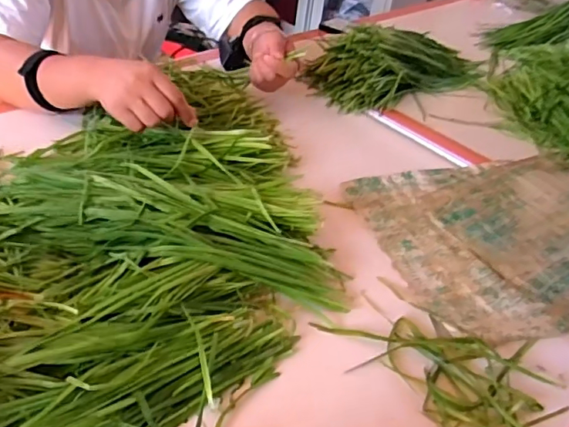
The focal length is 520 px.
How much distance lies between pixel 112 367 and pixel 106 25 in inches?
28.49

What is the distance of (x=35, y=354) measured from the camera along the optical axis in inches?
14.99

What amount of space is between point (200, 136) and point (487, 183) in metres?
0.367

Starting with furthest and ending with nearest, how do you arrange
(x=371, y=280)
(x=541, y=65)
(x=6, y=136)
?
(x=541, y=65), (x=6, y=136), (x=371, y=280)

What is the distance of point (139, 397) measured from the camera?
1.245 ft

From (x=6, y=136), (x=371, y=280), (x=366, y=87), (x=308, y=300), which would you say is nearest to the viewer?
(x=308, y=300)

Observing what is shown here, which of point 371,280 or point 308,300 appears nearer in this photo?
point 308,300

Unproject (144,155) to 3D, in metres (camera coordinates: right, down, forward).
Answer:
(-0.162, -0.067, 0.597)

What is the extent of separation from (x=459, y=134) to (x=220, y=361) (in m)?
0.543

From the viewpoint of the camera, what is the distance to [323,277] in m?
0.516

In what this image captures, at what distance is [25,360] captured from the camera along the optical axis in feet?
1.239

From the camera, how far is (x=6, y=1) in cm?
73.3

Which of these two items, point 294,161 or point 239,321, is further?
point 294,161

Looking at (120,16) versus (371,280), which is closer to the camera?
(371,280)

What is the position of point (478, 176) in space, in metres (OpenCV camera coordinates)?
(0.251, -0.048, 0.690)

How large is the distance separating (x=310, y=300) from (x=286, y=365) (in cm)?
6.9

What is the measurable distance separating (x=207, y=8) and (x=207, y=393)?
2.603 feet

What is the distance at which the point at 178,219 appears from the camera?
0.499 meters

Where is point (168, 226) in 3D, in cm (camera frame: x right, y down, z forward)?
(-11.0, 1.2, 48.5)

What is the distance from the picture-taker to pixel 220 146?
0.618 m

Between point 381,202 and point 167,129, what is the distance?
0.918ft

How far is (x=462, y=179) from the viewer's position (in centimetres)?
68.0

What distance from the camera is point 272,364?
43.7cm
